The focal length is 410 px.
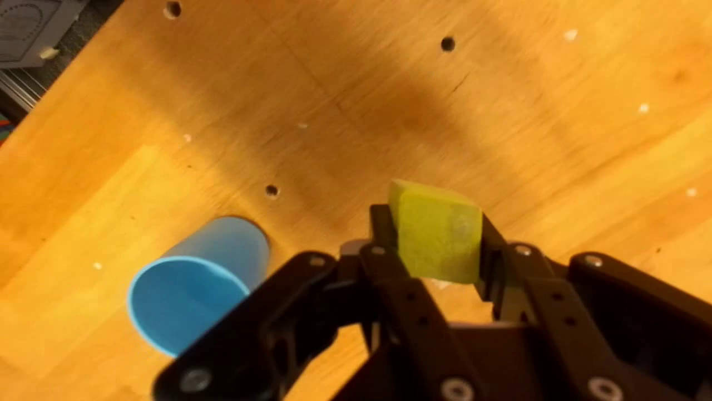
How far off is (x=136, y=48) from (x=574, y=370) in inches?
11.82

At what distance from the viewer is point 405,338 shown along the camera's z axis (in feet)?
0.27

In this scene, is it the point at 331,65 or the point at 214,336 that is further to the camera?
the point at 331,65

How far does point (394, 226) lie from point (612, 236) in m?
0.23

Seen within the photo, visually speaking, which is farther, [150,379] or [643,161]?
[150,379]

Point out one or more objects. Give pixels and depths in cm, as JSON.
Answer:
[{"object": "small yellow block", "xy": [440, 236], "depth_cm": 14.4}]

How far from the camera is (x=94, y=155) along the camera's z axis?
0.969 feet

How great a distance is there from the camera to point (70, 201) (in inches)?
12.14

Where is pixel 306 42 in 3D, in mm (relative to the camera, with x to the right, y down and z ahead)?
(-34, -104, 265)

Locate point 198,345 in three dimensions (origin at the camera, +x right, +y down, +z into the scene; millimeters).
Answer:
(-34, 30, 86)

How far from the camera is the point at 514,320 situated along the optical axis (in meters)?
0.11

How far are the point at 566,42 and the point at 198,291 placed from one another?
0.31 meters

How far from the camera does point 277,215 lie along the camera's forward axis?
1.006 feet

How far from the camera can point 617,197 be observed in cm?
29.3

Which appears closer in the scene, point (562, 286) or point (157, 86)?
point (562, 286)

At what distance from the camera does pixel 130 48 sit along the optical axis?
270 mm

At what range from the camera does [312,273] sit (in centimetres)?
11.2

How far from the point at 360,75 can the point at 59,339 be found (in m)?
0.34
